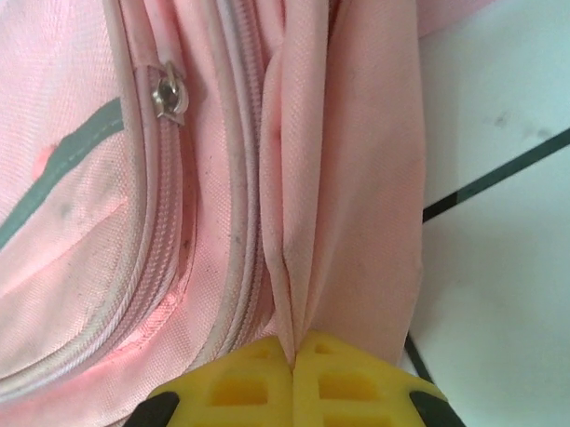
Tell me how far into the scene pixel (97, 59) sits, measured from the camera. -> 13.5 cm.
Tell me how far into the scene pixel (353, 16) sits, measured from the camera. -> 9.4 cm.
Tell me how far into the scene pixel (563, 77) sits, measured from the camera. -> 10.0 cm.
Tell me how far into the scene pixel (480, 287) sits, measured from the camera. -> 10.6 cm.
Tell me how far into the scene pixel (144, 23) sits, measured from the camera. -> 10.9 cm.
